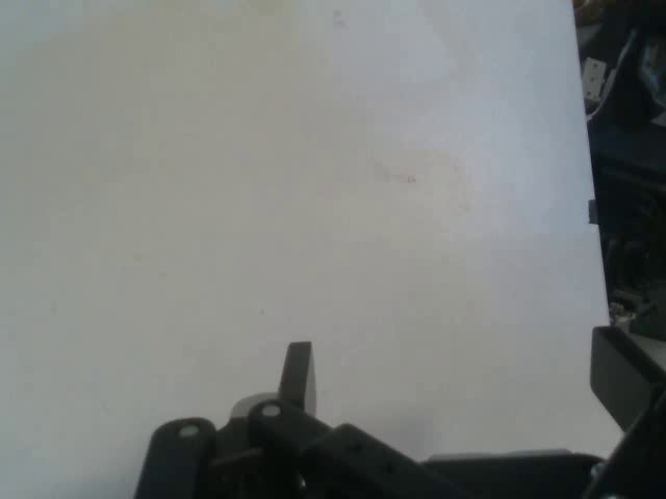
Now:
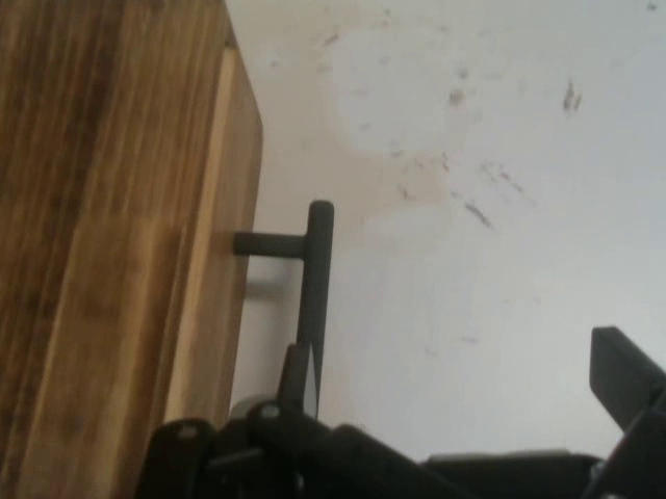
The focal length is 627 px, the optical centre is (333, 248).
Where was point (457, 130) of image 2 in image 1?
out of view
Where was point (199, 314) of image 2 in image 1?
out of view
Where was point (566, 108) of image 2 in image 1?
out of view
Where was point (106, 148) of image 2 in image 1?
out of view
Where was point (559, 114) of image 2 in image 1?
out of view
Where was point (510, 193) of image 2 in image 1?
out of view
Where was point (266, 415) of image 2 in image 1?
on the gripper
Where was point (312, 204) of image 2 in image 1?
out of view
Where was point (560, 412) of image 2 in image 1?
out of view
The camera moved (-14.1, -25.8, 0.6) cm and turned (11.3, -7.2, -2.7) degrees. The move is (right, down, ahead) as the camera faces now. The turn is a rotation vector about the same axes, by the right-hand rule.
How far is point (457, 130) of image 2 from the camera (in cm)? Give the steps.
Match in image 1: out of view, so can't triangulate
Depth ≈ 44.2 cm
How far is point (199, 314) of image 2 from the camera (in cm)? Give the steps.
Match in image 1: out of view, so can't triangulate
Depth ≈ 29.0 cm
